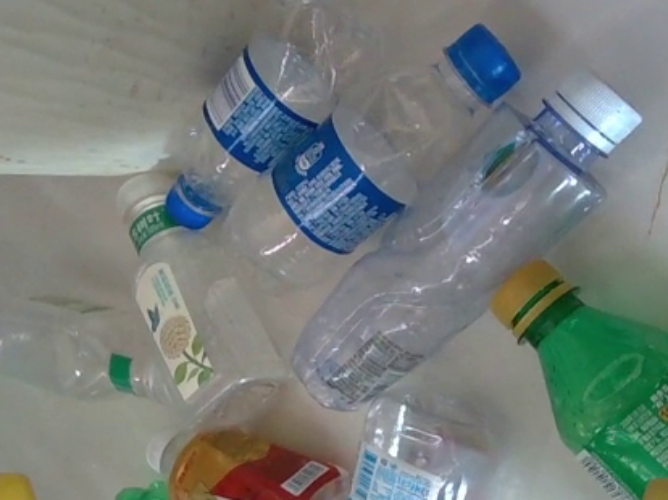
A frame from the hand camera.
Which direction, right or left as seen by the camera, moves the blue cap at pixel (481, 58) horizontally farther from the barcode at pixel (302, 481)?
right
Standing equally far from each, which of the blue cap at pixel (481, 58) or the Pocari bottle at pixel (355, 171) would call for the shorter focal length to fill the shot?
the Pocari bottle
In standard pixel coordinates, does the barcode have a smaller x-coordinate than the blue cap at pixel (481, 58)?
yes
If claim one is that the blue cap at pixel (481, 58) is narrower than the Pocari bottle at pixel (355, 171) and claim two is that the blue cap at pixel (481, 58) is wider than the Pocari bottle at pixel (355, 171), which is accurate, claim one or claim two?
claim one
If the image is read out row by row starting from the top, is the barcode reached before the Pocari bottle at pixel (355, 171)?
no
